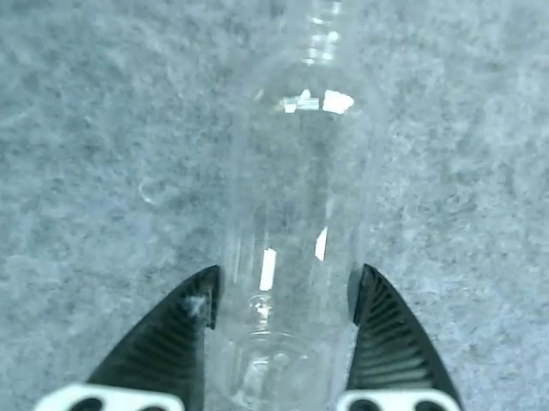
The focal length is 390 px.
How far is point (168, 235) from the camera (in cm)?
12.7
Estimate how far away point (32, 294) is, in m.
0.127
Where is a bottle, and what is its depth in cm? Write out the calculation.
Position in the image: (307, 133)
Edges: (230, 196), (368, 214)
Size in pixels = sqrt((368 - 230)^2 + (214 - 196)^2) = 139 px
Actual size: about 4.7 cm
Distance from the camera = focal length * actual size / size in pixels = 390 * 4.7 / 139 = 13.2 cm
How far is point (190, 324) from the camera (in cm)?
9.9
